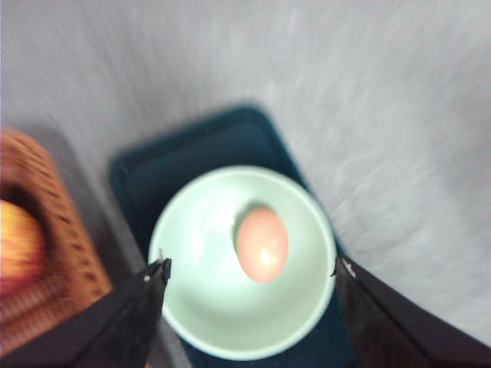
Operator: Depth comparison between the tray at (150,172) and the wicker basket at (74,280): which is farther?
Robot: The tray.
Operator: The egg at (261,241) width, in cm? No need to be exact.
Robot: Around 5 centimetres.
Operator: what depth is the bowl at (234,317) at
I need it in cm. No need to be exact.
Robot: Around 29 centimetres.
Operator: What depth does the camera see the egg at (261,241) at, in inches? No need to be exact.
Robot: Around 12 inches.
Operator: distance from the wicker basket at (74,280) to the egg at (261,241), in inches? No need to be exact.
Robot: Around 6 inches.
